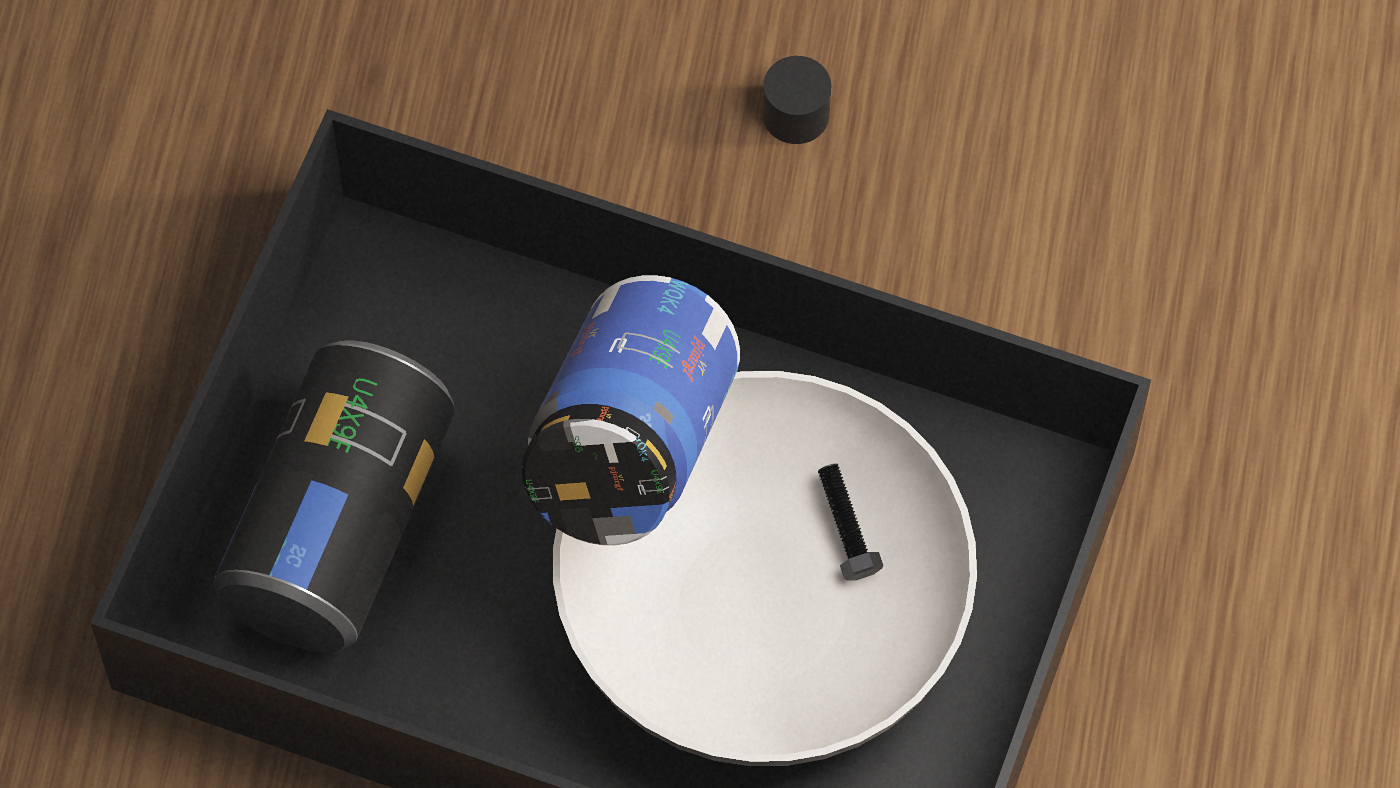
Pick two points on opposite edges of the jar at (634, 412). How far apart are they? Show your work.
True span: about 6.7 cm
Endpoints: (556, 376), (703, 444)
Span in pixels = sqrt((703 - 556)^2 + (444 - 376)^2) = 162 px
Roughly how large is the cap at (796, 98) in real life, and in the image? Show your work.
True span: about 4.0 cm
Endpoints: (795, 143), (798, 56)
Span in pixels = sqrt((798 - 795)^2 + (143 - 56)^2) = 87 px
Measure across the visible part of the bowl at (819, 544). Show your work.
True span: about 17.9 cm
Endpoints: (625, 714), (931, 448)
Span in pixels = sqrt((931 - 625)^2 + (714 - 448)^2) = 405 px
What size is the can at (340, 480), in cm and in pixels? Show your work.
True span: about 13.4 cm
Endpoints: (272, 638), (396, 352)
Span in pixels = sqrt((396 - 272)^2 + (638 - 352)^2) = 312 px
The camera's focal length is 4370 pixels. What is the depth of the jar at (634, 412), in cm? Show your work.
Distance from the camera = focal length * true span / span in pixels = 4370 * 6.7 / 162 = 180.7 cm
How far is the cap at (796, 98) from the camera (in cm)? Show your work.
Distance from the camera = focal length * true span / span in pixels = 4370 * 4.0 / 87 = 200.9 cm
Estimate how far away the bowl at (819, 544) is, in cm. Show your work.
Distance from the camera = focal length * true span / span in pixels = 4370 * 17.9 / 405 = 193.1 cm
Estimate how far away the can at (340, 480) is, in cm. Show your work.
Distance from the camera = focal length * true span / span in pixels = 4370 * 13.4 / 312 = 187.7 cm
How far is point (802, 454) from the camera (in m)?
1.911
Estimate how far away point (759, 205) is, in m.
1.985
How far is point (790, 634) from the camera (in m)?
1.888
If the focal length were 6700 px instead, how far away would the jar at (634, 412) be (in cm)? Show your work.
Distance from the camera = focal length * true span / span in pixels = 6700 * 6.7 / 162 = 277.1 cm
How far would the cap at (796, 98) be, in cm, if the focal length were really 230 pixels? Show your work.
Distance from the camera = focal length * true span / span in pixels = 230 * 4.0 / 87 = 10.6 cm
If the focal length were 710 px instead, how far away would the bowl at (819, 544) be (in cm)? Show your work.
Distance from the camera = focal length * true span / span in pixels = 710 * 17.9 / 405 = 31.4 cm
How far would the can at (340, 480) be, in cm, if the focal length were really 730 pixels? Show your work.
Distance from the camera = focal length * true span / span in pixels = 730 * 13.4 / 312 = 31.4 cm
